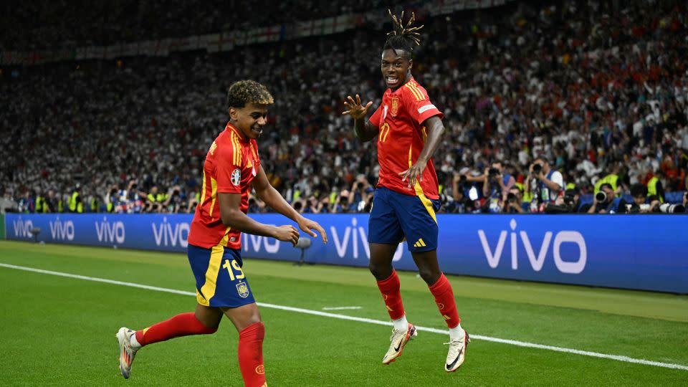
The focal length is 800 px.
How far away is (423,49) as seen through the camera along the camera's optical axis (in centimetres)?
3105

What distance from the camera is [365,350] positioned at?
7.43 meters

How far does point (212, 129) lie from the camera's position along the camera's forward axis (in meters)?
36.6

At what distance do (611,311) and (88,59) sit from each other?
44679mm

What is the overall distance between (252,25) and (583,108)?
78.5 feet

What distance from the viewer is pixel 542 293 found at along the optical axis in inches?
481

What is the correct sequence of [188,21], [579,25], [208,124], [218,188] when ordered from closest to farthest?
1. [218,188]
2. [579,25]
3. [208,124]
4. [188,21]

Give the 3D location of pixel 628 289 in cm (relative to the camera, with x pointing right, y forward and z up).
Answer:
(433, 1215, -146)

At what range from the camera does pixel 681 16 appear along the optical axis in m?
21.3

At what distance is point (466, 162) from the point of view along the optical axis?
21.7m

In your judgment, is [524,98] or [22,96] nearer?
[524,98]

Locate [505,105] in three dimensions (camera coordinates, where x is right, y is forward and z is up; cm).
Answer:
(478, 2359, 259)

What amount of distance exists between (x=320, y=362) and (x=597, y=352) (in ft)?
8.22

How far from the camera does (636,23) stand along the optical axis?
22.7 meters

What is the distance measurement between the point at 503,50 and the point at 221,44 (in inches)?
767

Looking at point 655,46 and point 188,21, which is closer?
point 655,46

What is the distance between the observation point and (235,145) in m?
4.88

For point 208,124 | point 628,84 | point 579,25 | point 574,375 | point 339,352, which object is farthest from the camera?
point 208,124

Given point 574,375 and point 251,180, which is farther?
point 574,375

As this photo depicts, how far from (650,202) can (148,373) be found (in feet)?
33.0

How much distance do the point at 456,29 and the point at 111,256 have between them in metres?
15.8

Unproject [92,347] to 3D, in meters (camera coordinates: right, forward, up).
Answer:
(-2.40, 7.61, -1.47)

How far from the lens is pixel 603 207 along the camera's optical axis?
1356 centimetres
